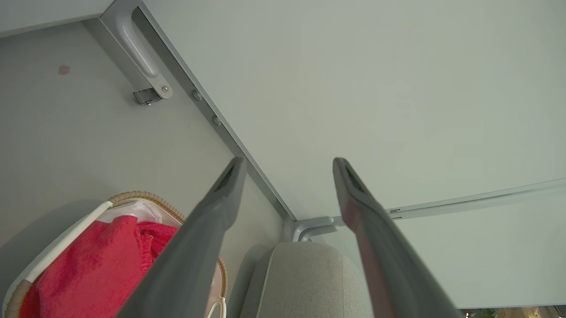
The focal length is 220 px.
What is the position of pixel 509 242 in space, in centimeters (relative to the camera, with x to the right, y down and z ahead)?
(89.2, 35.7, 80.2)

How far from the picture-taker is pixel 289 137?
2.238 feet

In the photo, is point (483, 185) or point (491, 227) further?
point (491, 227)

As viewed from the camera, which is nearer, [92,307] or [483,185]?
[92,307]

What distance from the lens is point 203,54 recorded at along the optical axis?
564 mm

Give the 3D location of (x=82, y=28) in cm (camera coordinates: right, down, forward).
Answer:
(-43.8, -26.9, 44.3)

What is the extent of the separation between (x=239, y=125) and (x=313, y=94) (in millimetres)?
257

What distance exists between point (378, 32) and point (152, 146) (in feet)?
1.931

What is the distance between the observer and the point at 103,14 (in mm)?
407

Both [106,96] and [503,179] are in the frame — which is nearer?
[106,96]

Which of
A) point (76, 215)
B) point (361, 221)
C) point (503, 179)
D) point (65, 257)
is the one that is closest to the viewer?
point (361, 221)

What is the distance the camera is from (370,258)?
0.067m

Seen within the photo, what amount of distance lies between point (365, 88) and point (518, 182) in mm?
596

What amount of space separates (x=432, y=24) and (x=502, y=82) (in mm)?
222

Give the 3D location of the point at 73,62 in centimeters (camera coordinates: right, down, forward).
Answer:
(-42.7, -18.2, 41.6)

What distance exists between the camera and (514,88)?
0.474m

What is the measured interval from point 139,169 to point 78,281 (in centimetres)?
30.3

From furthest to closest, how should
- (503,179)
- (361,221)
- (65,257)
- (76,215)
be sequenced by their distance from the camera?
(503,179)
(76,215)
(65,257)
(361,221)

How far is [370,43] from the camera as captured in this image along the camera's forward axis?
47.8 cm

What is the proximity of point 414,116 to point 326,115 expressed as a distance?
9.04 inches

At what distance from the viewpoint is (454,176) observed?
2.188 ft

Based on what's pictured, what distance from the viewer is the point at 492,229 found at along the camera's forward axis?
0.781 metres

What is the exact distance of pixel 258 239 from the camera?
2.635 feet
